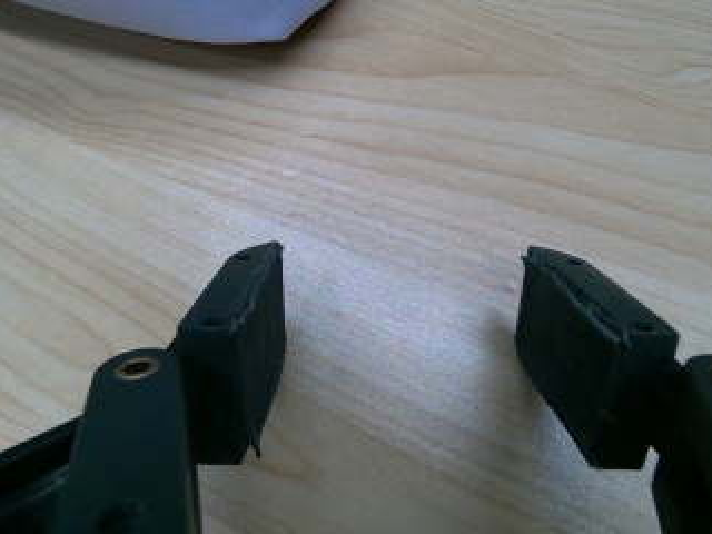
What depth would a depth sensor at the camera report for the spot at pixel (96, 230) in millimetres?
123
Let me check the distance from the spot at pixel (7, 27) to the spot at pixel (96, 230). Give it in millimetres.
96
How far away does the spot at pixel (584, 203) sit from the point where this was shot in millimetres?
126
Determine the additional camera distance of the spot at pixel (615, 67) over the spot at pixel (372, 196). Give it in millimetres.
25
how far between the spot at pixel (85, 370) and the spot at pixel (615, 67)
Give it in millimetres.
172
